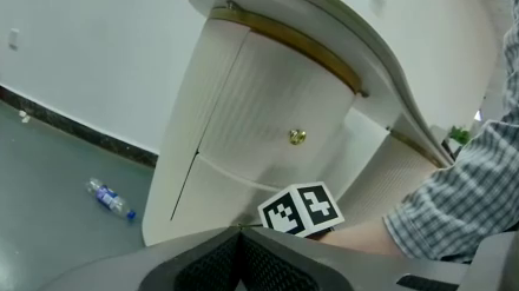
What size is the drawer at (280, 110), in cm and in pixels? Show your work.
Real size ~ 21.2 cm
Edge pixels: (248, 180), (305, 56)
Size in pixels = sqrt((305 - 248)**2 + (180 - 56)**2) = 136 px
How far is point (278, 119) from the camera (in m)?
0.26
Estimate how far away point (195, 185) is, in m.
0.34
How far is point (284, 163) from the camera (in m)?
0.29
